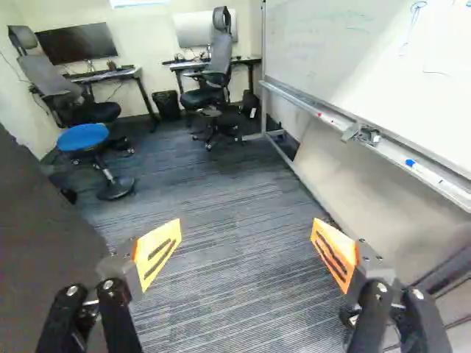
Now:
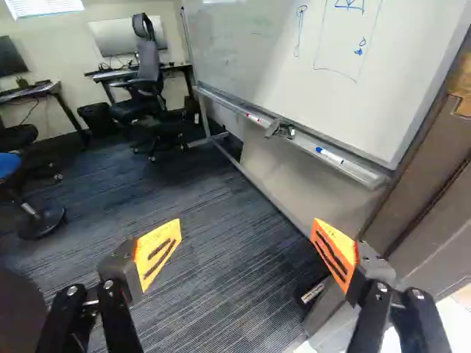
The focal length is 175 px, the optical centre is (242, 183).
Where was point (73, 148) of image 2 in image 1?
[144, 128]
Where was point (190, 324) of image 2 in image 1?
[229, 309]
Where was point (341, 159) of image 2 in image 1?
[440, 178]
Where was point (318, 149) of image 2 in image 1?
[409, 162]
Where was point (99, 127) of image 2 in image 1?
[167, 112]
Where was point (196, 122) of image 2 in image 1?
[252, 116]
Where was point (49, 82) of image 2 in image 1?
[133, 67]
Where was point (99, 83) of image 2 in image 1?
[173, 72]
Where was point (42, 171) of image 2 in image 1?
[119, 144]
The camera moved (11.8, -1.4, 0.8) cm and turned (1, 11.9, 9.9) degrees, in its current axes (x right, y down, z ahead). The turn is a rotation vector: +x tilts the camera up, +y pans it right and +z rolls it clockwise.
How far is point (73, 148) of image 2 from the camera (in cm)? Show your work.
Same point in image 1: (144, 128)
Lens distortion: small
Corrected for the turn = (144, 128) rotated by (-1, -11.9, -9.9) degrees = (80, 146)
Disparity in x = 80 - 73 = 7 px, too small to triangulate
Estimated depth ~ 229.1 cm
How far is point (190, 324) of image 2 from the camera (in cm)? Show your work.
Same point in image 1: (229, 309)
Lens distortion: small
Corrected for the turn = (229, 309) rotated by (-1, -11.9, -9.9) degrees = (215, 320)
Disparity in x = 215 - 190 = 25 px
Pixels from centre = 215 - 242 = -27 px
Depth = (focal length * move right - pixels from centre * move ahead) / disparity = (175 * 11.8 - (-27) * 0.8) / 25 = (2065 - (-21.6)) / 25 = 2086.6 / 25 = 83.5 cm
